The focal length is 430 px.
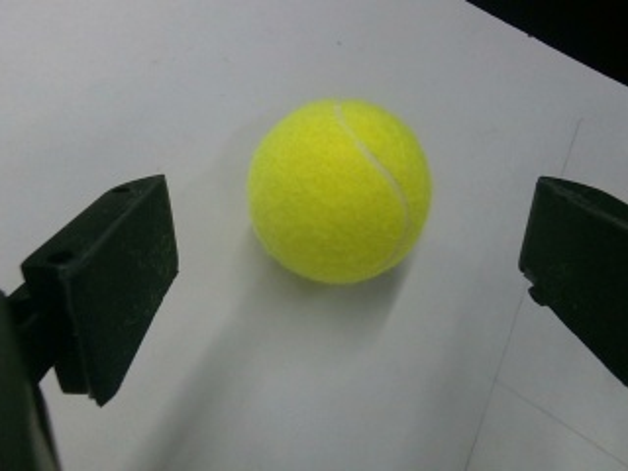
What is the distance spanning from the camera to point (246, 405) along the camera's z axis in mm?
149

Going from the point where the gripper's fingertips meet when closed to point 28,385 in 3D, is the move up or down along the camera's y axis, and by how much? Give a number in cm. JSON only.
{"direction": "down", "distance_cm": 2.3}

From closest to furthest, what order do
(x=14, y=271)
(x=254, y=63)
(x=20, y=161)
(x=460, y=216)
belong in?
(x=14, y=271)
(x=20, y=161)
(x=460, y=216)
(x=254, y=63)

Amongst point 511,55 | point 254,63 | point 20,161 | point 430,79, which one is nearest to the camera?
point 20,161

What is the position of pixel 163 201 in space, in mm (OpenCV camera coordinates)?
(-34, -8, 96)

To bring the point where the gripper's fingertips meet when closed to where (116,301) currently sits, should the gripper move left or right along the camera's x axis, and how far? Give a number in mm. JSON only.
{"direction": "left", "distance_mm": 42}

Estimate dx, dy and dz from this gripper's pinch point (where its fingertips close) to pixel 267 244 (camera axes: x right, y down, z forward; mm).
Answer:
(-23, 8, 41)

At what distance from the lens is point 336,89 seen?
9.38 inches

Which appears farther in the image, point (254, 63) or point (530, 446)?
point (254, 63)

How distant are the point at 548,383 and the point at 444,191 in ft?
0.325

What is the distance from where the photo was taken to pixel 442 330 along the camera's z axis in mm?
177

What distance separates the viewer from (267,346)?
0.526 feet

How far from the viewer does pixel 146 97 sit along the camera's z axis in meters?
0.209

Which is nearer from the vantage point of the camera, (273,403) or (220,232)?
(273,403)

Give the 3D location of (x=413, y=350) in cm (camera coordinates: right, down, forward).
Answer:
(4.0, 4.6, 17.1)

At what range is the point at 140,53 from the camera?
22.2 centimetres

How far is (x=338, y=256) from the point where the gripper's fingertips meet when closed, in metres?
0.031

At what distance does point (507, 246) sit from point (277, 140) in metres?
0.131

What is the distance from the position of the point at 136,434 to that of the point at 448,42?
0.282 meters

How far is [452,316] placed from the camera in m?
0.181

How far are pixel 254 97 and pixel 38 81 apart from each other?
10.1 centimetres

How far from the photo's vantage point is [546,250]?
9.0cm

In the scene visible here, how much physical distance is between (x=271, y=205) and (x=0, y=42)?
17.6 centimetres

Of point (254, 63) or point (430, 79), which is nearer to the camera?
point (254, 63)

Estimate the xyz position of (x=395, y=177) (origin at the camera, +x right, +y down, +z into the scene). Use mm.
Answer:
(26, -18, 133)

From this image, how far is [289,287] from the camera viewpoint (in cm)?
17.4

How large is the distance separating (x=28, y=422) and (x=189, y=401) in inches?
4.17
